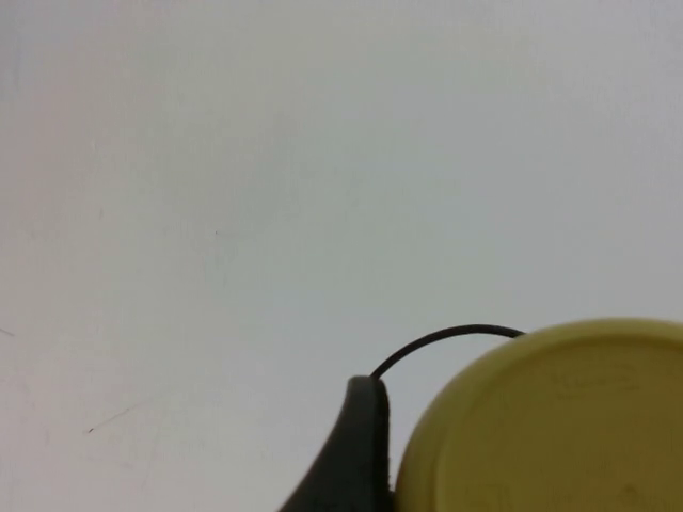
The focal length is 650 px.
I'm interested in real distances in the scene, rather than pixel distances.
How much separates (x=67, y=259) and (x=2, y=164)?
8.6 cm

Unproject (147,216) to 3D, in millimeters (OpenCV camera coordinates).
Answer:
(-133, -31, 441)

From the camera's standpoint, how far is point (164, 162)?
0.443m

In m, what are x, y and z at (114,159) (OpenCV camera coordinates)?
(-0.158, -0.071, 0.450)

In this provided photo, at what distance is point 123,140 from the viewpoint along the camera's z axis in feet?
1.478

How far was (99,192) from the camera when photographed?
450mm

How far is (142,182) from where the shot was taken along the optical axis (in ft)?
1.459

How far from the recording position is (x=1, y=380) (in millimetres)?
447

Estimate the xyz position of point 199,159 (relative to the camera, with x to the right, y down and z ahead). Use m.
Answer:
(-0.098, -0.070, 0.439)

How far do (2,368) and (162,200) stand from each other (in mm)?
160

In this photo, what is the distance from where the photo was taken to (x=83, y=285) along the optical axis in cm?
44.4

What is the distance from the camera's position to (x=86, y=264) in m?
0.445

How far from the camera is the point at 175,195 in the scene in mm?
439

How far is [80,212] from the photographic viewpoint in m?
0.450
